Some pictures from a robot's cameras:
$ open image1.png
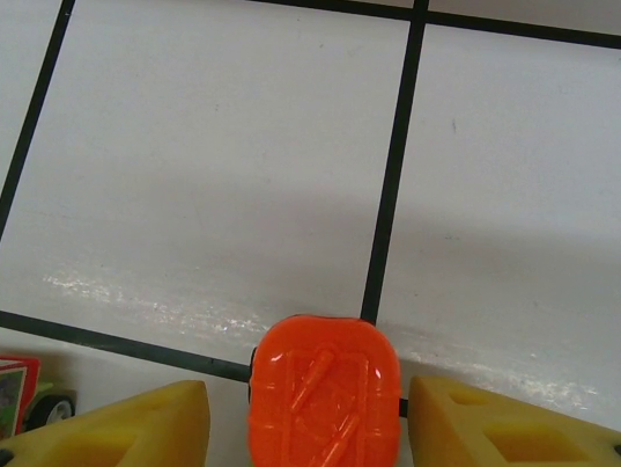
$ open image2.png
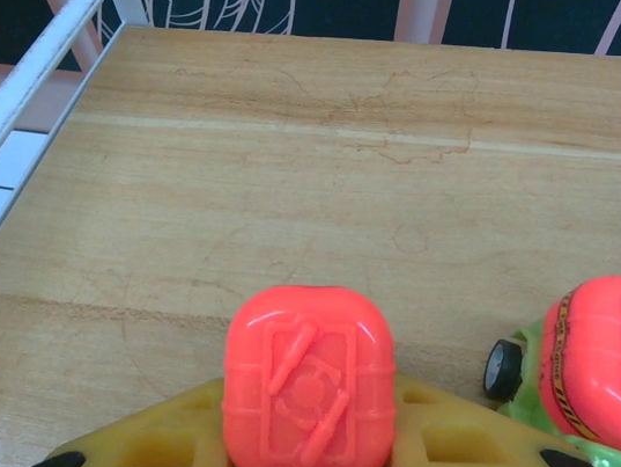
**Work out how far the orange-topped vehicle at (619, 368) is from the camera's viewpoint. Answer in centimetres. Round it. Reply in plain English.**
I'd say 7 centimetres.

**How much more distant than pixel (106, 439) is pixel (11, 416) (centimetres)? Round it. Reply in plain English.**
About 4 centimetres.

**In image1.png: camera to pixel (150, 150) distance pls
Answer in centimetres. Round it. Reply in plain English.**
The depth is 12 centimetres.

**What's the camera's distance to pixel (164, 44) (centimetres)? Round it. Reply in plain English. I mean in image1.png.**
Pixel (164, 44) sits about 13 centimetres away.

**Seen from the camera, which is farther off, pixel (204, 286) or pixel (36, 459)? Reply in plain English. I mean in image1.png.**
Pixel (204, 286) is the farther one.

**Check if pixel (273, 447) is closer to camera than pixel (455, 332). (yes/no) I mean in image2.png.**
Yes

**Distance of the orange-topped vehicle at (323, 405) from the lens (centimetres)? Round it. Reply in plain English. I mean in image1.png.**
Maybe 7 centimetres.

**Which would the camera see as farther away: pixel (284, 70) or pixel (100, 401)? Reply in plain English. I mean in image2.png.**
That's pixel (284, 70).

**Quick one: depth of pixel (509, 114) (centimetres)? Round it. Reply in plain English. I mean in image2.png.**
Approximately 16 centimetres.

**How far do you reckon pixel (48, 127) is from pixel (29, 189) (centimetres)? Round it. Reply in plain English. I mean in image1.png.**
Somewhere around 2 centimetres.

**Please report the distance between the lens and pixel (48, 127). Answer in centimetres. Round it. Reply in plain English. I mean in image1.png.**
Roughly 12 centimetres.

